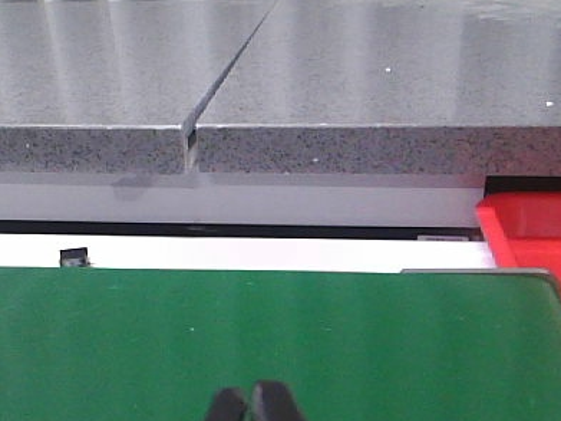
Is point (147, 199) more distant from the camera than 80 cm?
no

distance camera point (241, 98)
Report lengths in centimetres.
approx. 58.8 cm

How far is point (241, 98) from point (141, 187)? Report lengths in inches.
approx. 4.4 in

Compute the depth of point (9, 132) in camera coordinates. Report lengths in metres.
approx. 0.537 m

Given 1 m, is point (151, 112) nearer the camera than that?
yes

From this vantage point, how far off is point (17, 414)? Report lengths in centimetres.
approx. 27.8 cm

